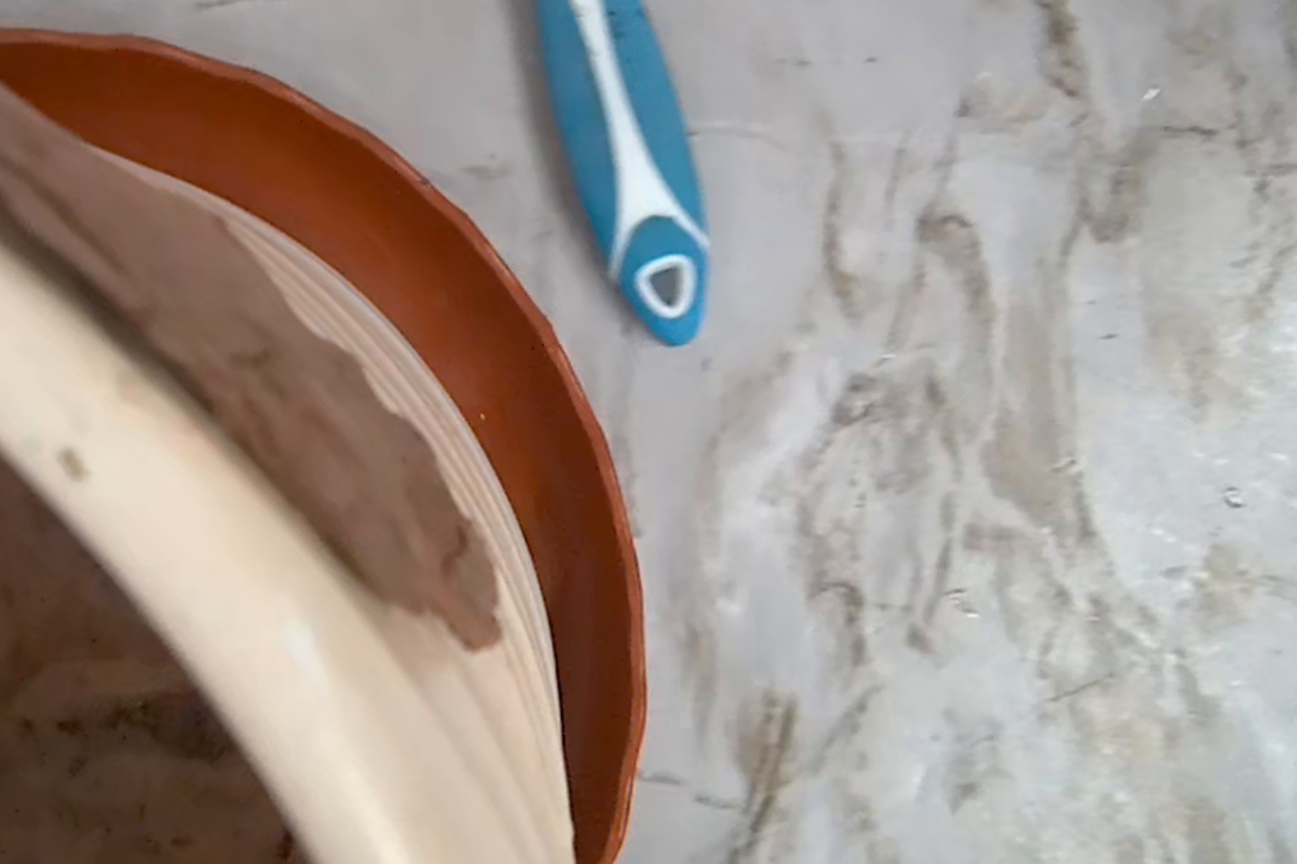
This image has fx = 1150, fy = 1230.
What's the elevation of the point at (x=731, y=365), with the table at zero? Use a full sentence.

The point at (x=731, y=365) is 0.0 centimeters above the table.

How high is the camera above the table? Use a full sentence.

The camera is 23.4 centimeters above the table.

